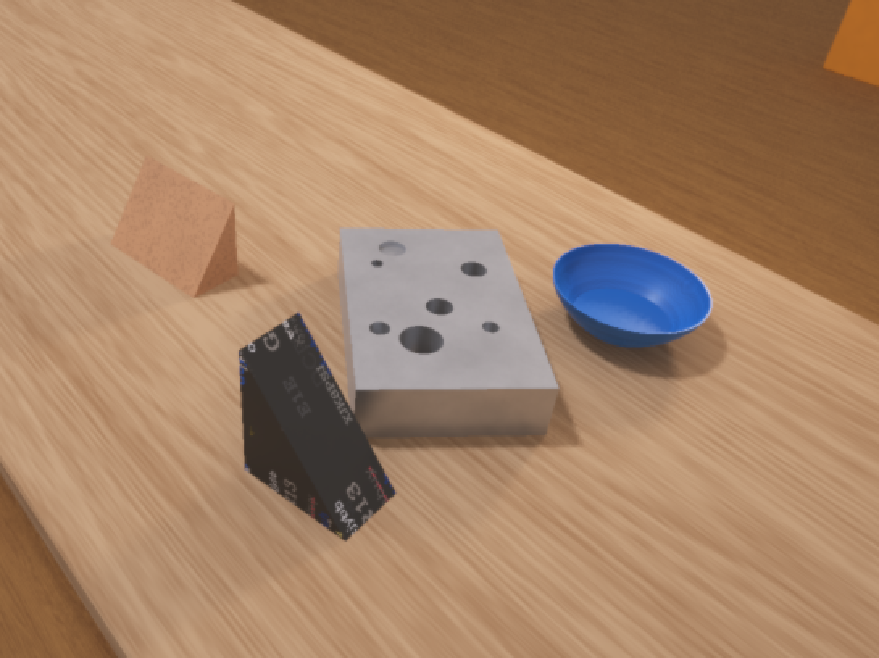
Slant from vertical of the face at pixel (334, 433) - 40 degrees
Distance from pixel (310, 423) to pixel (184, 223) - 28.9 cm
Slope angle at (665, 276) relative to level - 56 degrees
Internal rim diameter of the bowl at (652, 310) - 13.3 cm
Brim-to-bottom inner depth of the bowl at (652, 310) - 3.3 cm
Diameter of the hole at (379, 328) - 1.6 cm
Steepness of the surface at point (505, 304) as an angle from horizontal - 0 degrees
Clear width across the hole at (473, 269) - 2.3 cm
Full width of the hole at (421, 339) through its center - 3.4 cm
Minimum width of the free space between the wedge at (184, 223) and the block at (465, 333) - 9.2 cm
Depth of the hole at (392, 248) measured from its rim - 0.5 cm
